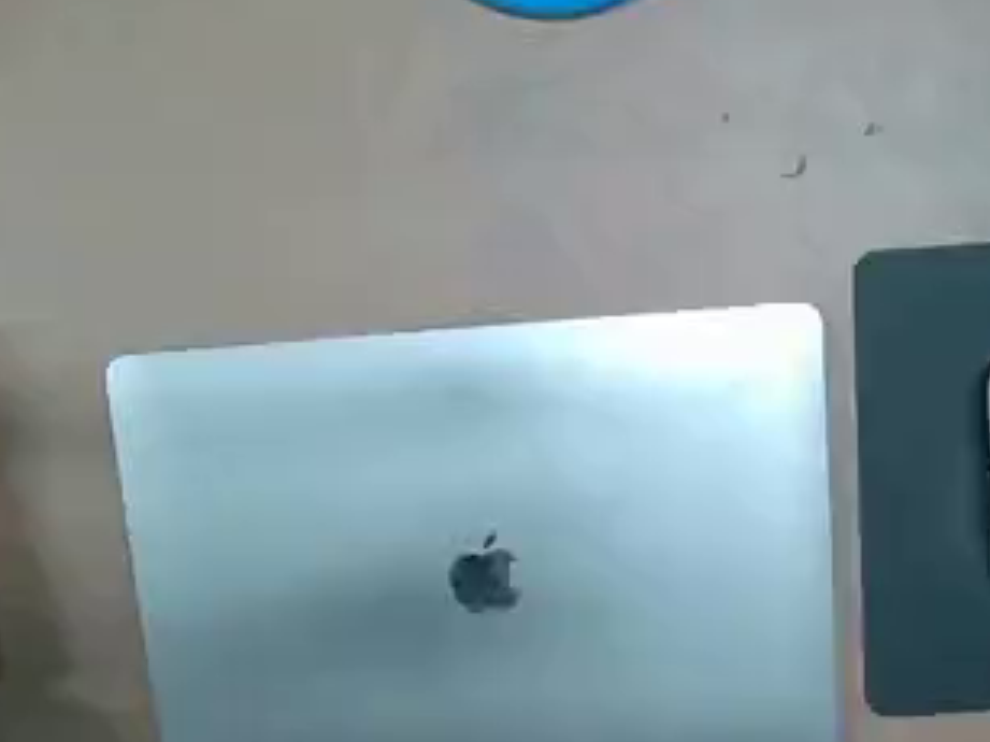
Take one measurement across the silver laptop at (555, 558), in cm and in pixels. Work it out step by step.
True size: about 30.6 cm
Endpoints: (141, 589), (829, 538)
Size in the image = sqrt((829 - 141)^2 + (589 - 538)^2) = 690 px
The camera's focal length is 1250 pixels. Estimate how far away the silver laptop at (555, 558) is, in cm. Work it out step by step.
Distance = focal length * true size / size in the image = 1250 * 30.6 / 690 = 55.4 cm
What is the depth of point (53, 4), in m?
0.511
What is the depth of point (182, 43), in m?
0.514
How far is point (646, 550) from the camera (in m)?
0.550
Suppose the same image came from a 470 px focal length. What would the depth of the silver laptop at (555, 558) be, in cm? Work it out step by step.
Distance = focal length * true size / size in the image = 470 * 30.6 / 690 = 20.8 cm
